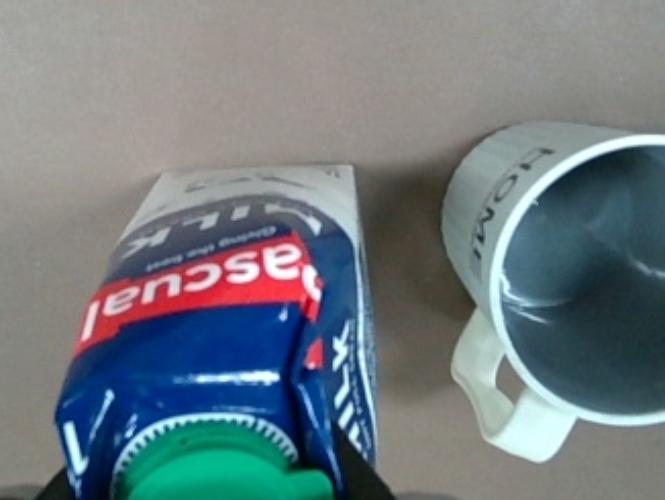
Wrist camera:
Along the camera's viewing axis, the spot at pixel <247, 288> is 0.148m out.
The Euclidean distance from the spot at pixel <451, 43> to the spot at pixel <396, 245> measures 0.081m.
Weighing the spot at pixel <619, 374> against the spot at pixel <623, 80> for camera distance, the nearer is the spot at pixel <619, 374>.
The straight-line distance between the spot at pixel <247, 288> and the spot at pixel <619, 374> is 0.159m.
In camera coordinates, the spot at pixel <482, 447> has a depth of 0.336m.
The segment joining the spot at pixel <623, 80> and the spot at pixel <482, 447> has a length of 0.157m.
